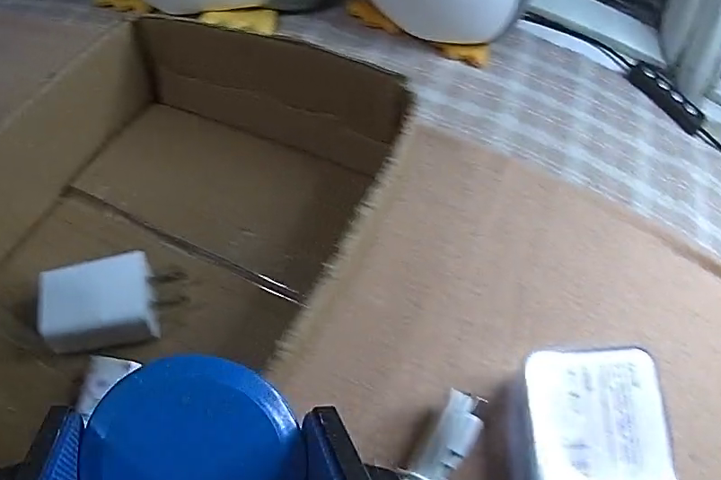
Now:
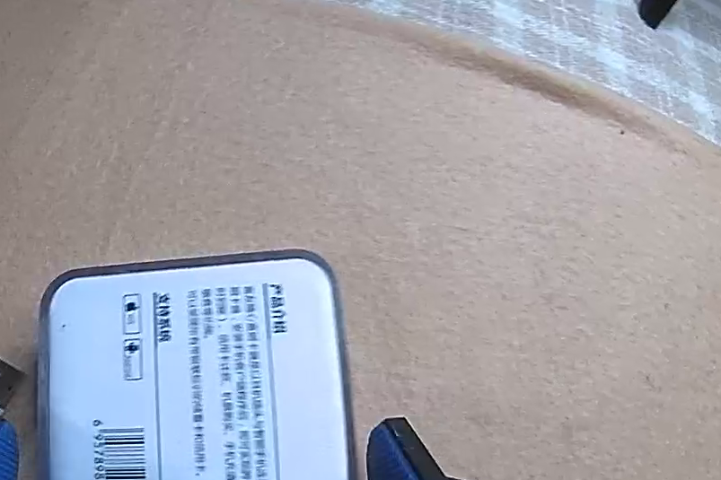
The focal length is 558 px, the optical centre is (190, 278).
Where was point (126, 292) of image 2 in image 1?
[567, 363]
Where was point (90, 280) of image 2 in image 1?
[545, 353]
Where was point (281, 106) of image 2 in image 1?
[600, 267]
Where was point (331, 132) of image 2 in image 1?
[626, 288]
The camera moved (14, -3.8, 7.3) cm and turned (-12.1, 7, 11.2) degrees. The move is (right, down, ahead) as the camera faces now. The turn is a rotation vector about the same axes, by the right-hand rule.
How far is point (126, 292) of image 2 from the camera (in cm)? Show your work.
In image 1: (567, 363)
Lens distortion: too large to triangulate
Depth by eye ≈ 12.6 cm
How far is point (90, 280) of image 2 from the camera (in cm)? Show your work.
In image 1: (545, 353)
Lens distortion: too large to triangulate
Depth by eye ≈ 12.9 cm
